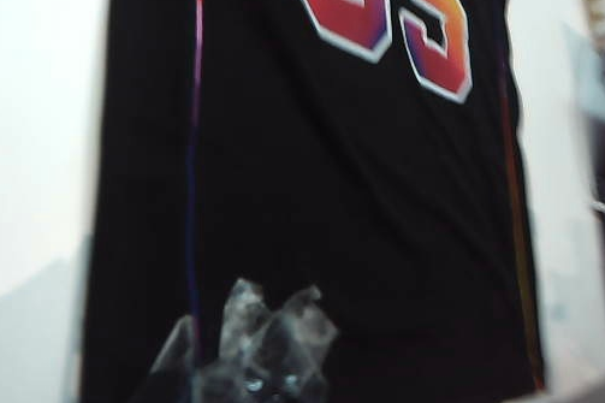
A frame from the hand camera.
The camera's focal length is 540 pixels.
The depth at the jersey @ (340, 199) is 11.6 inches.
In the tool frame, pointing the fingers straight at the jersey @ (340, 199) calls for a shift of 2.2 inches right and 3.8 inches down.
